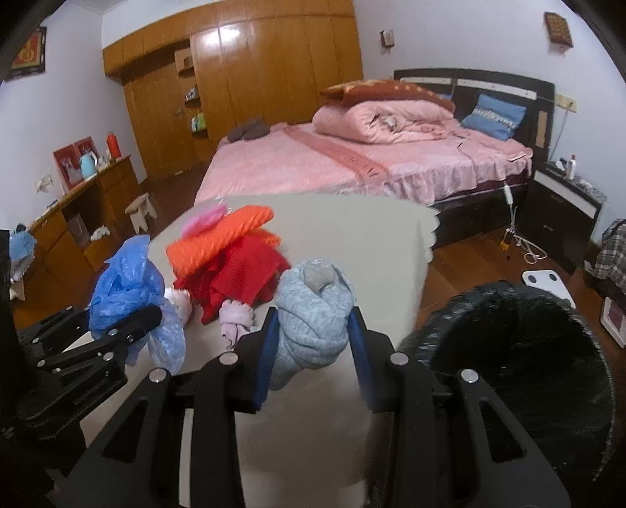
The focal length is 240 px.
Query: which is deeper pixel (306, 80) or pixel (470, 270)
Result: Pixel (306, 80)
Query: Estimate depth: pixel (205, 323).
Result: ~27.5 cm
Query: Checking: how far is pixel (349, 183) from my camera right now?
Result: ~79.2 cm
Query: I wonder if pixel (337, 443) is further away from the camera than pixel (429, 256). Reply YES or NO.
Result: NO
